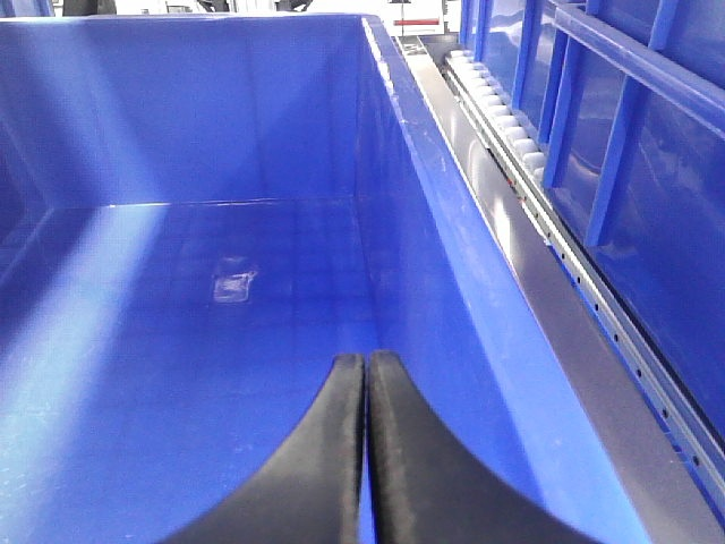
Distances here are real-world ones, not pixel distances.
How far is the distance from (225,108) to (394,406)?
1.455ft

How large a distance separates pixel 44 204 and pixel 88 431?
0.934 ft

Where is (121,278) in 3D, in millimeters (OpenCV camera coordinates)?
(-190, 20, 446)

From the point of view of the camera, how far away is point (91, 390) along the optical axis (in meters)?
0.352

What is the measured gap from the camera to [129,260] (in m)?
0.466

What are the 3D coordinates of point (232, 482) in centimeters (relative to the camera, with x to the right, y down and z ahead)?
(-6.9, 12.2, 30.0)

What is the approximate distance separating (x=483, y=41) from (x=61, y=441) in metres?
0.772

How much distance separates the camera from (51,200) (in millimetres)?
526

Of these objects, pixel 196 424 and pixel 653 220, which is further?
pixel 653 220

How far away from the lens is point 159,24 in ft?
1.465

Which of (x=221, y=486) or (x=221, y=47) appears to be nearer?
(x=221, y=486)

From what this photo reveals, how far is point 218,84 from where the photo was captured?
0.477 metres

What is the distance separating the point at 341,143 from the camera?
517 mm

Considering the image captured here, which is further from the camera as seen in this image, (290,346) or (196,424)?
(290,346)

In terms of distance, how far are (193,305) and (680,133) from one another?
350mm

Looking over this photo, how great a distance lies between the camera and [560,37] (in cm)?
54.2

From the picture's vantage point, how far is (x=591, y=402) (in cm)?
32.1

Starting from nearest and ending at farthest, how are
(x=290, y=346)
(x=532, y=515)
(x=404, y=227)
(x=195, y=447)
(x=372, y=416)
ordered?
(x=532, y=515) → (x=372, y=416) → (x=404, y=227) → (x=195, y=447) → (x=290, y=346)

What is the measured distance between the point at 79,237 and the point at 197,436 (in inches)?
10.12

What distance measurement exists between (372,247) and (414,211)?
15.5 centimetres

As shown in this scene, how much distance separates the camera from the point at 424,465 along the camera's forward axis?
7.5cm

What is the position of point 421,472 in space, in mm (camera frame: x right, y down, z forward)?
(8, 28, 73)

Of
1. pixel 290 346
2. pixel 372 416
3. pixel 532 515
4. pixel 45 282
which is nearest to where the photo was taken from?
pixel 532 515
